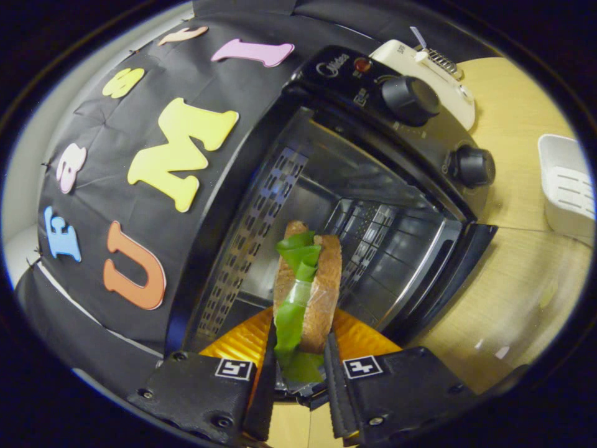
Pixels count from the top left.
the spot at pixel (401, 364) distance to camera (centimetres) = 5.1
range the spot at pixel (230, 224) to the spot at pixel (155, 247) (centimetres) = 57.7
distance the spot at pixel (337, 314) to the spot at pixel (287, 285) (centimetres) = 4.1
